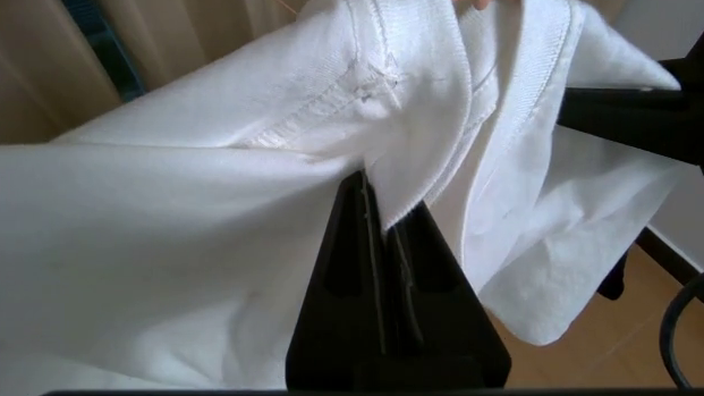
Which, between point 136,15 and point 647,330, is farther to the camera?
point 647,330

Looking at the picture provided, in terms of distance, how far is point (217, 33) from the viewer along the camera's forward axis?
66.2 cm

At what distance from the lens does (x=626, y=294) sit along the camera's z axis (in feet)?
4.440

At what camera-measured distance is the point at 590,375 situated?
1.194m

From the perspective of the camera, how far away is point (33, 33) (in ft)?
1.631

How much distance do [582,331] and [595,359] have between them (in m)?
0.090

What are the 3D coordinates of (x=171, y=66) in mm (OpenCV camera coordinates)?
(-307, -224, 617)

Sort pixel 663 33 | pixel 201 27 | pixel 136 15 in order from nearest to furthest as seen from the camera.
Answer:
pixel 136 15 → pixel 201 27 → pixel 663 33

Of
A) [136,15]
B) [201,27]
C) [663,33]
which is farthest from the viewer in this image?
[663,33]

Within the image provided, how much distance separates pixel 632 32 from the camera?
1219 millimetres

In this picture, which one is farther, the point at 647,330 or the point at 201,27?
the point at 647,330

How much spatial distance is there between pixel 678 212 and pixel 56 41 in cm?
180.6

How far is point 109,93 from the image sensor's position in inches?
23.34

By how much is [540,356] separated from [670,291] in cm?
59.3

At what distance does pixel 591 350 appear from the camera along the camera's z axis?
4.067 feet

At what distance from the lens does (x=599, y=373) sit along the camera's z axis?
3.923 ft

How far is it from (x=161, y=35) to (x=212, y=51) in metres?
0.133

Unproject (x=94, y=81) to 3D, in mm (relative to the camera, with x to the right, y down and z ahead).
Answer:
(-408, -185, 570)

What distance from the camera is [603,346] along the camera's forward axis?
124.7 centimetres

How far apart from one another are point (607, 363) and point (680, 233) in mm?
562

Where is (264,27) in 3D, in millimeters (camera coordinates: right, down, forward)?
(-154, -300, 644)

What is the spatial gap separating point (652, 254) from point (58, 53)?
6.227ft
